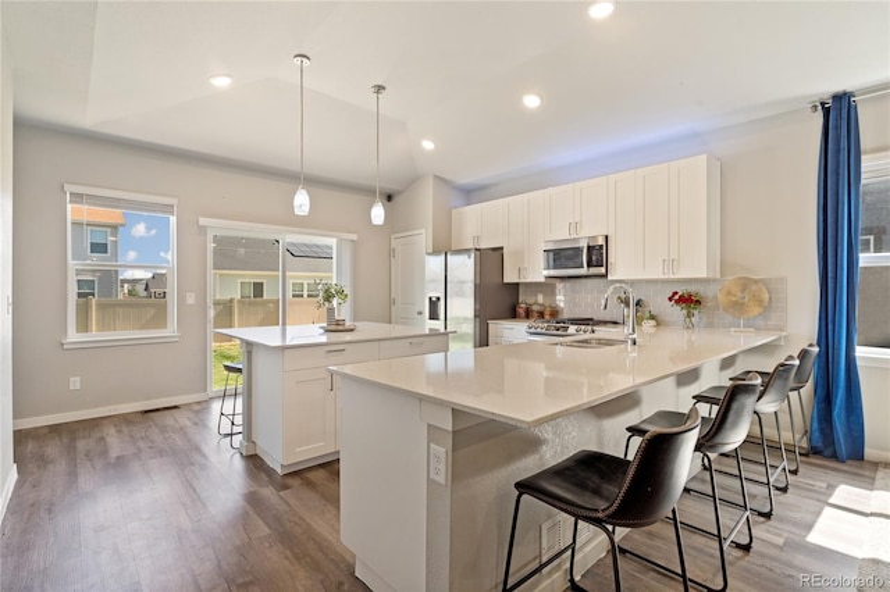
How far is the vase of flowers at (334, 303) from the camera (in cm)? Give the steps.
Opposite edges: (332, 282), (332, 325)
True size ~ 36.4 cm
Apparent size = 325 - 282 = 43 px
Focal length ~ 440 px
Distance = focal length * true size / apparent size = 440 * 36.4 / 43 = 372.5 cm
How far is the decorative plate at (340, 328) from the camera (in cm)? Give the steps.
Opposite edges: (321, 329), (356, 327)
True size ~ 29.5 cm
Apparent size = sqrt((356 - 321)**2 + (329 - 327)**2) = 35 px
Distance = focal length * true size / apparent size = 440 * 29.5 / 35 = 370.9 cm
